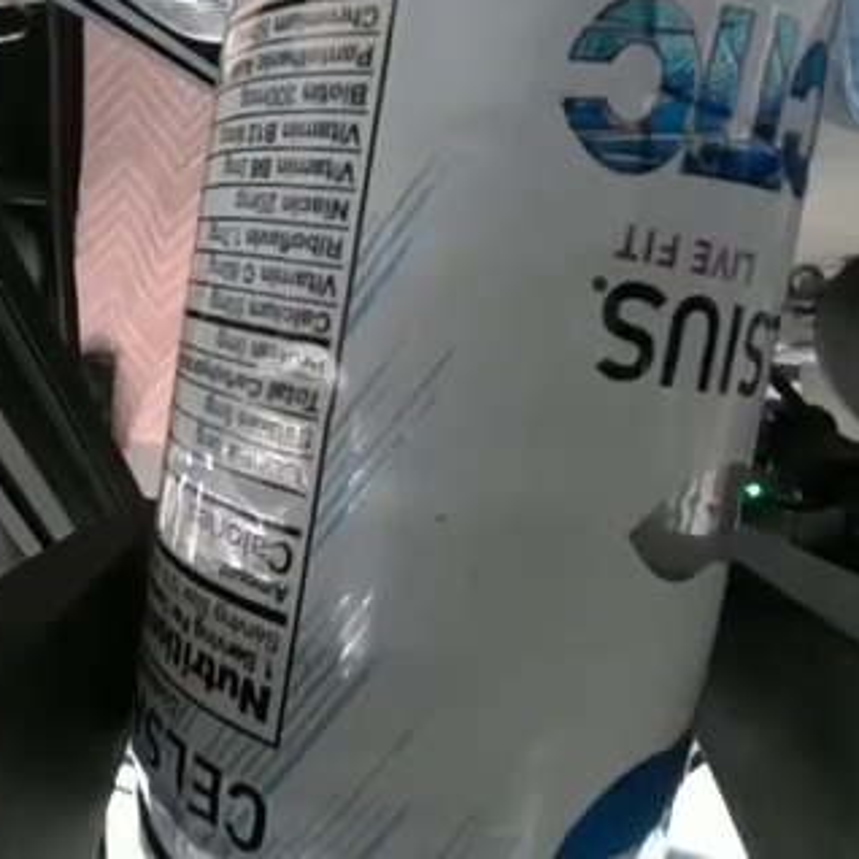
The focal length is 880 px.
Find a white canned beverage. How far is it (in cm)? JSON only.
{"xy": [517, 103], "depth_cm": 6.9}
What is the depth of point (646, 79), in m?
0.070
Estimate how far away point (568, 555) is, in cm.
7.1
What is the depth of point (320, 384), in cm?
7.4
